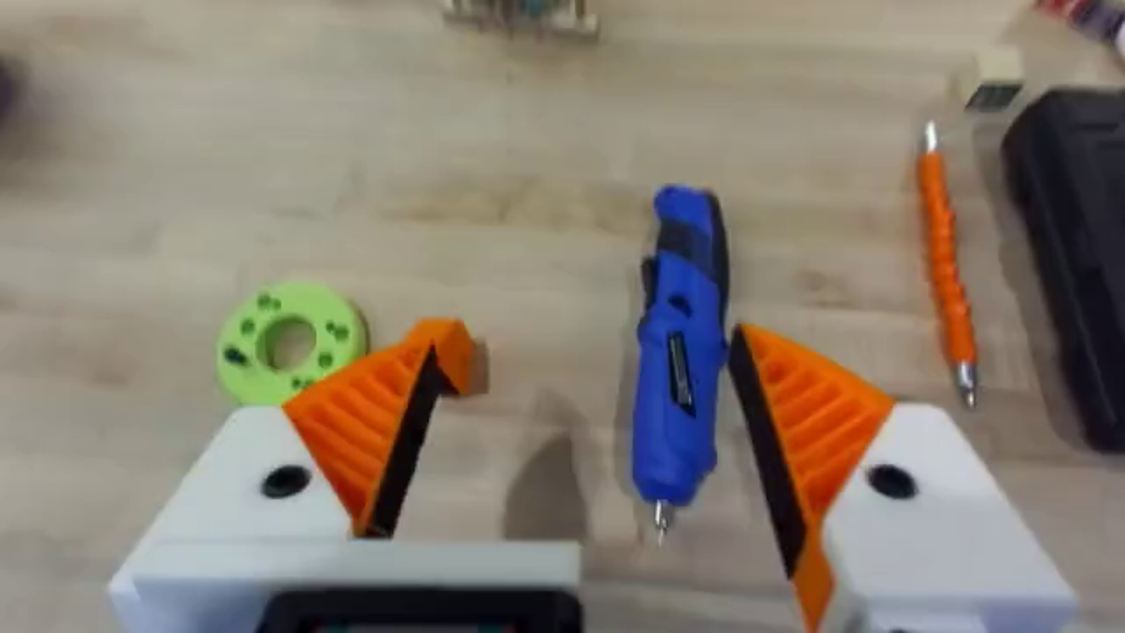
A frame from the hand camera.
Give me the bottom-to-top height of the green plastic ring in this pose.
0.022 meters
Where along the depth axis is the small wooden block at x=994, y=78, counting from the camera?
0.463 meters
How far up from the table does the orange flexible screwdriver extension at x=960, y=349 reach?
0.015 meters
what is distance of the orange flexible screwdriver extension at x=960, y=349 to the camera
0.400 meters
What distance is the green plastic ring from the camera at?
0.403 meters
